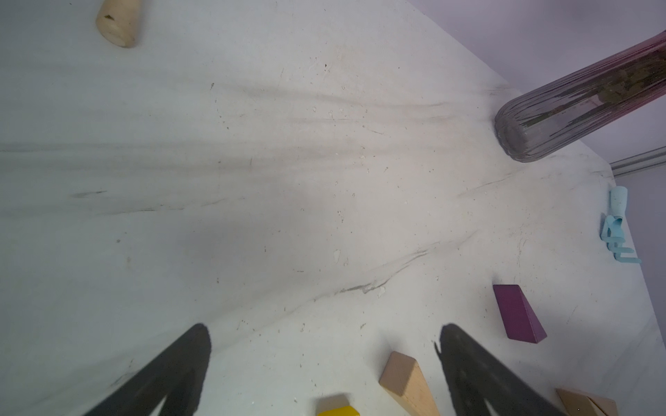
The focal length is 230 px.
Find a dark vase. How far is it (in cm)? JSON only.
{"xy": [553, 114], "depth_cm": 34.7}
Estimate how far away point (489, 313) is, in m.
0.269
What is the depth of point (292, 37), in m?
0.252
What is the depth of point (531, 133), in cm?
37.4
